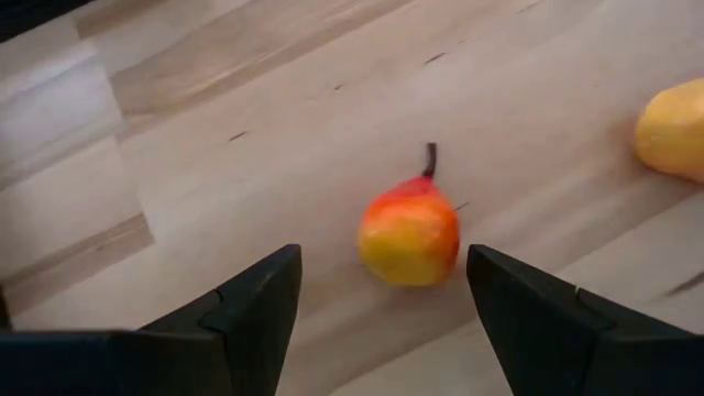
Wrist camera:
Question: which direction should the robot hand go, and how much, to face the yellow-orange oval fruit at 671,122 straight on
Answer: 0.083 m to the right, 0.042 m up

Question: How far forward of the tool tip is the yellow-orange oval fruit at 671,122, along the tool axis?
Answer: 0.009 m

